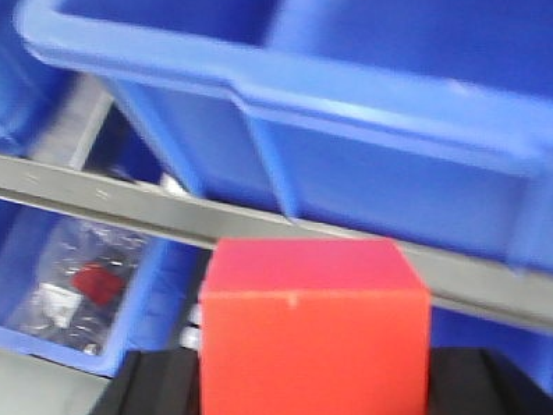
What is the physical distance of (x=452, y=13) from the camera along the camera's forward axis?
0.504 meters

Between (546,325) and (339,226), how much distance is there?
0.487 feet

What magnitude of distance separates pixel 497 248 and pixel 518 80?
141mm

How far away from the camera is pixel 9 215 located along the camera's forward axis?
1.147 m

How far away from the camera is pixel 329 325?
10.1cm

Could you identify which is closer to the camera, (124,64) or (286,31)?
(124,64)

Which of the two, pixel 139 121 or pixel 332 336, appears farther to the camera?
pixel 139 121

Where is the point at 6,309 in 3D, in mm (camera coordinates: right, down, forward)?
(-417, 159, 1093)

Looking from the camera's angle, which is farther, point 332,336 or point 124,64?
point 124,64

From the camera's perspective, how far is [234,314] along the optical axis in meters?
0.101

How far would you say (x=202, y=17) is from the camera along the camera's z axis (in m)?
0.472

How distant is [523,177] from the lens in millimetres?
304

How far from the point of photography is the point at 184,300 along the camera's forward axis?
1.042 m

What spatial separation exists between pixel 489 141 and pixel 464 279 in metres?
0.178

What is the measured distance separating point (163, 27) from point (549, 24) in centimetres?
26.8

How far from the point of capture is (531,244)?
0.374 metres

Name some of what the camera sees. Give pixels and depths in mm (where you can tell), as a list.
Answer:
- clear bag [78,282]
- blue bin [419,81]: 277 mm
- shelf rail [31,184]: 533 mm
- red cube [315,373]: 103 mm

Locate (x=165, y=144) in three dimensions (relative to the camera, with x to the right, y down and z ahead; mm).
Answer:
(-62, -36, 391)
